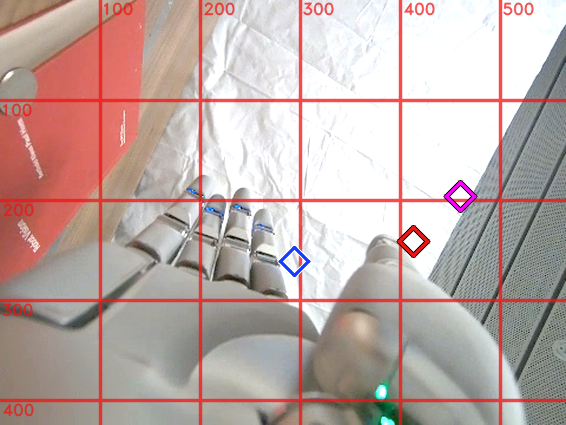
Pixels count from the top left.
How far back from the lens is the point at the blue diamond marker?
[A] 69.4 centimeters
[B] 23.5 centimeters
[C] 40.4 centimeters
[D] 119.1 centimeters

[A]

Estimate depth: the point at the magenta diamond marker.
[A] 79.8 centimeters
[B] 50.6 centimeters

[A]

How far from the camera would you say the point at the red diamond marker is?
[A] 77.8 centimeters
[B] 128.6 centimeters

[A]

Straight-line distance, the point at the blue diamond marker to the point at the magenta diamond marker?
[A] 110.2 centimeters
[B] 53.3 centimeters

[B]

